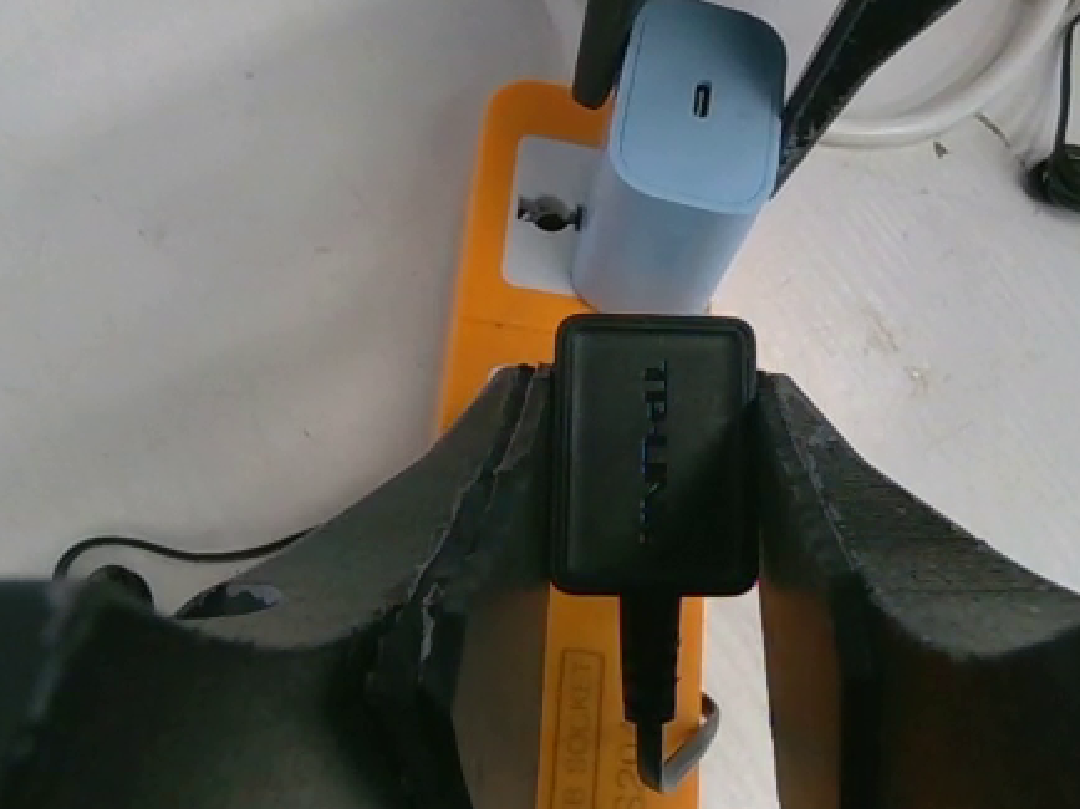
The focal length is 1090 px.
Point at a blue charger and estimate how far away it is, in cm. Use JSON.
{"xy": [683, 180], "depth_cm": 17.0}
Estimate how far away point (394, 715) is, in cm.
5.2
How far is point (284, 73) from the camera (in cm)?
24.1
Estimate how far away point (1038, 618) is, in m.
0.064
